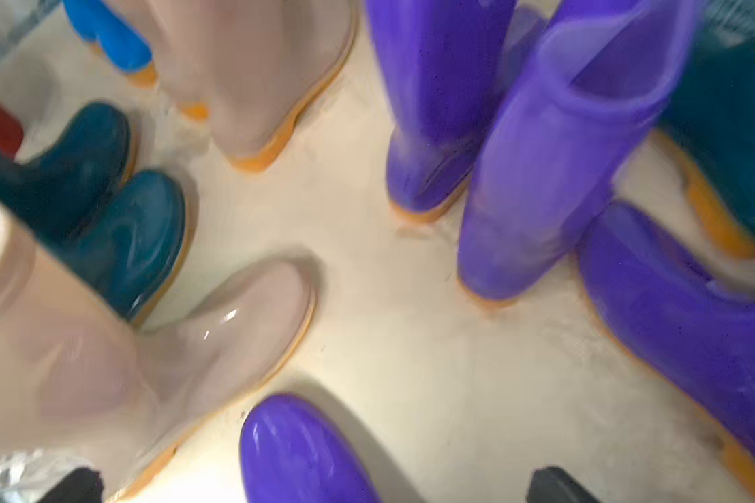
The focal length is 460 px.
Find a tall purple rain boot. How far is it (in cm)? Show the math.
Location: (589, 94)
Opposite edges: (550, 23), (671, 90)
Size in pixels = sqrt((671 - 550)^2 + (90 - 23)^2) = 138 px
Actual size ≈ 4.3 cm
Depth = focal length * actual size / size in pixels = 460 * 4.3 / 138 = 14.3 cm
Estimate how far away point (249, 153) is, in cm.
45.9
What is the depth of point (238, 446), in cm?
37.9
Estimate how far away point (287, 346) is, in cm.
38.3
